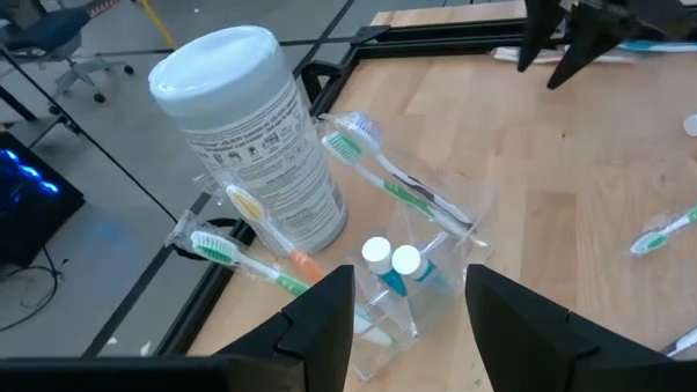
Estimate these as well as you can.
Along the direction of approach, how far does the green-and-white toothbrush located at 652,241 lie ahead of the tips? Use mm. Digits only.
203
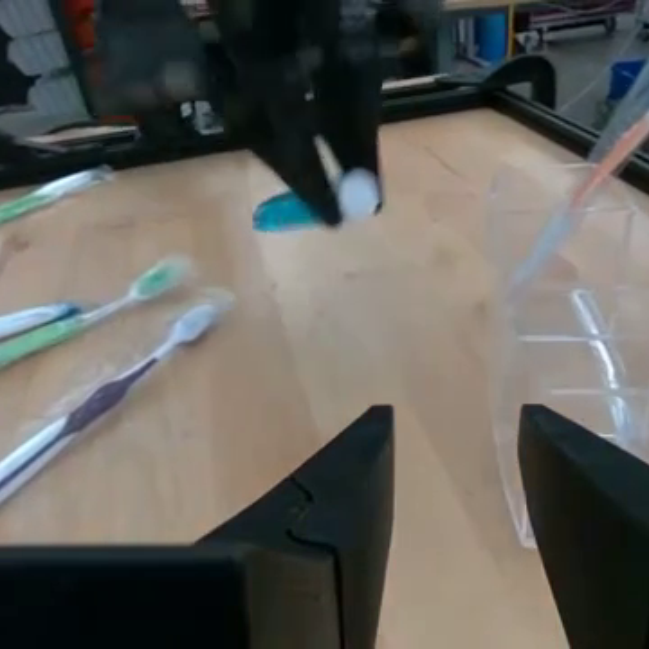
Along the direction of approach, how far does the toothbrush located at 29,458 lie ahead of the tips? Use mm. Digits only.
131
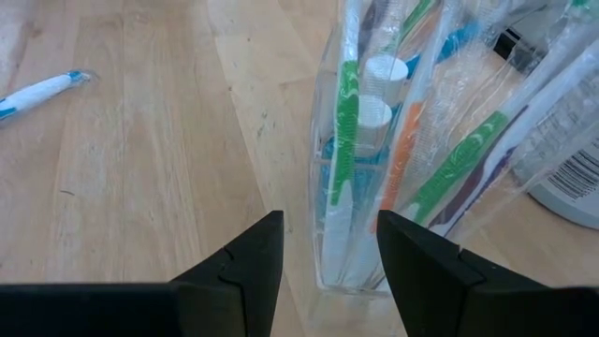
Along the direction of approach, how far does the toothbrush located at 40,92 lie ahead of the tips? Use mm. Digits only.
177
